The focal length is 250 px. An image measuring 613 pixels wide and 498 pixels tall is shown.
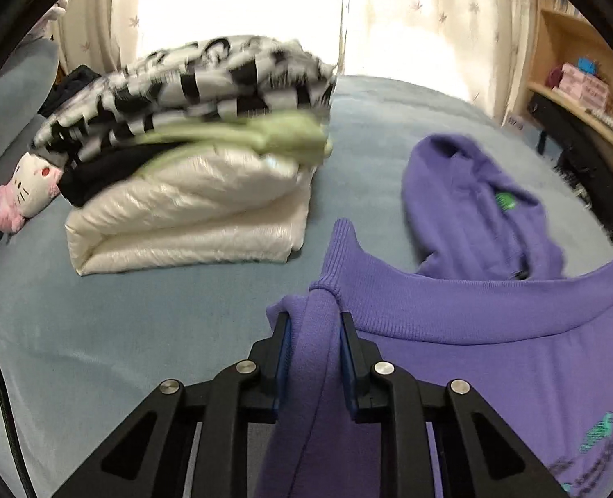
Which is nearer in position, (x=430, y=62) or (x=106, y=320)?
(x=106, y=320)

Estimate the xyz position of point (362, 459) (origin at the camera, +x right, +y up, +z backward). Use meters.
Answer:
(0.029, -0.111, -0.097)

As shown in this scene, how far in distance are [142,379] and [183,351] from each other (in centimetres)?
4.1

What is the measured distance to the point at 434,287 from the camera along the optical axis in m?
0.17

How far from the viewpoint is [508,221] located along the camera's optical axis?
0.781 feet

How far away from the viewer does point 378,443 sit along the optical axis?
0.10 metres

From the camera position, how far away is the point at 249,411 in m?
0.06

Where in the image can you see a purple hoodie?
(475, 347)

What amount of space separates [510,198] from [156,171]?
0.41m

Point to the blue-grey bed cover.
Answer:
[107, 327]

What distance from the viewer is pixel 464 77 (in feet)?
2.38

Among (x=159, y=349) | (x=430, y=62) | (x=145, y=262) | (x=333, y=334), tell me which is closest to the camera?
(x=333, y=334)

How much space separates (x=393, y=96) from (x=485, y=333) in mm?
684

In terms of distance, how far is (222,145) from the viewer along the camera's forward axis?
0.522 ft

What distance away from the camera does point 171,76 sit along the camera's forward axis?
0.453 ft

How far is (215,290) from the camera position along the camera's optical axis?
19.3cm

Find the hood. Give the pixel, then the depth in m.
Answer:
[475,208], 0.241 m

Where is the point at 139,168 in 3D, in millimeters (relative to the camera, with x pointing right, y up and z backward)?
(-134, 66, -164)

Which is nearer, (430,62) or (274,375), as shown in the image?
(274,375)

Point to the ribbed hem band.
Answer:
(340, 245)
